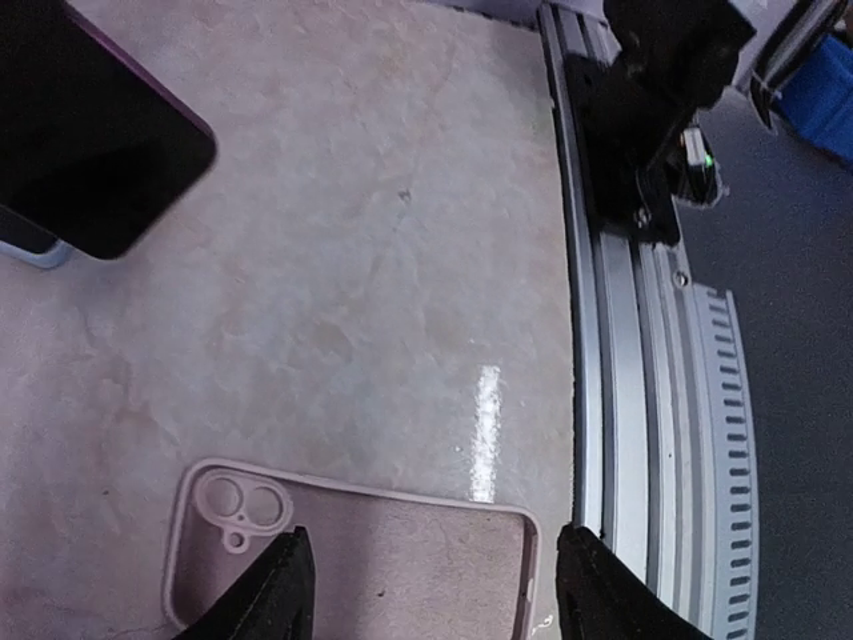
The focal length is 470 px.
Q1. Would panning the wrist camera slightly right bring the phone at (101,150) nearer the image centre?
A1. no

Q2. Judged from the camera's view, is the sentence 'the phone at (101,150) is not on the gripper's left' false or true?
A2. false

